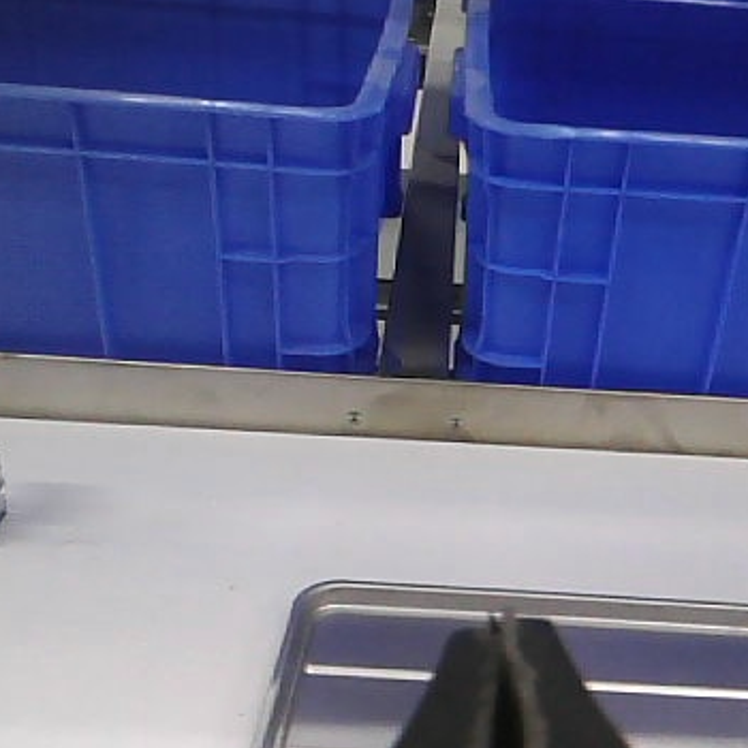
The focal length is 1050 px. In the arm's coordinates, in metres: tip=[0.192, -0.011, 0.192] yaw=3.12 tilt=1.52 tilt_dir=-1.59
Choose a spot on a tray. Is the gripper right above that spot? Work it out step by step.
Tray: pixel (746, 740)
Going straight down, the gripper lands: below the image
Error right in the image ≈ 0.096 m
Error up in the image ≈ 0.213 m
Image right, in the arm's axes = (cos(yaw), sin(yaw)) = (cos(3.12), sin(3.12)) = (-1.000, 0.022)
Image up, in the arm's axes = (-sin(yaw), cos(yaw)) = (-0.022, -1.000)
Move = error right × image right + error up × image up = 0.096 × (-1.000, 0.022) + 0.213 × (-0.022, -1.000) = (-0.101, -0.211) m
Goal = tip + move = (0.192, -0.011) + (-0.101, -0.211) = (0.091, -0.222) m
Distance to move = √((-0.101)² + (-0.211)²) = 0.234 m
Lined up (within 0.02 m)? 0.234 ≥ 0.02, so no
